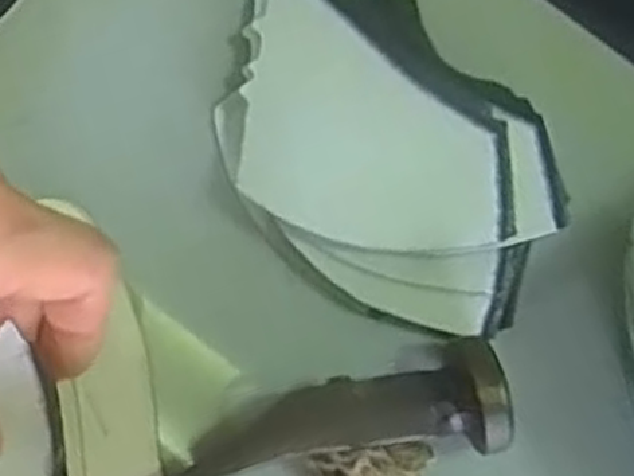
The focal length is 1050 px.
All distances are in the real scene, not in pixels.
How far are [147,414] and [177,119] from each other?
0.280 ft

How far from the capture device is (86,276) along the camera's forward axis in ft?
0.81

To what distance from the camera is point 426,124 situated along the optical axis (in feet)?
0.96

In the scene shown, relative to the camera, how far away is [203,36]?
0.31m

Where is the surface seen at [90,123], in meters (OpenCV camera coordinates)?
(-0.066, -0.033, 0.300)

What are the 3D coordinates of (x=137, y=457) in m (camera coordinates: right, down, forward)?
(-0.049, 0.060, 0.283)

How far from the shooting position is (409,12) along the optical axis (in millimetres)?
311

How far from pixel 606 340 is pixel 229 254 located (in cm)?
10.8

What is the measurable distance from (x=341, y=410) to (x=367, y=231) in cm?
4.9

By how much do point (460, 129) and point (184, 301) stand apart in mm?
91

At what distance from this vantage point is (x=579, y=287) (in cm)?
30.3

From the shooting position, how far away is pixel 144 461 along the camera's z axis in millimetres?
283

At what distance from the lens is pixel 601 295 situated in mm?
303

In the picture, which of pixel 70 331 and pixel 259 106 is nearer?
pixel 70 331

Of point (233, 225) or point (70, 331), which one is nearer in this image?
point (70, 331)

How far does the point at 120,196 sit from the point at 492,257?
10.6 cm

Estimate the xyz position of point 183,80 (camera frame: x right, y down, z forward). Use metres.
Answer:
(-0.039, -0.047, 0.307)

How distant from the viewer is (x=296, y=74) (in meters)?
0.29

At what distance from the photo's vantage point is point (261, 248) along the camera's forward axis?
0.983 feet

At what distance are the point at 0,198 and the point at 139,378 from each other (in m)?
0.08

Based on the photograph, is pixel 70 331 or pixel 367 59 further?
pixel 367 59
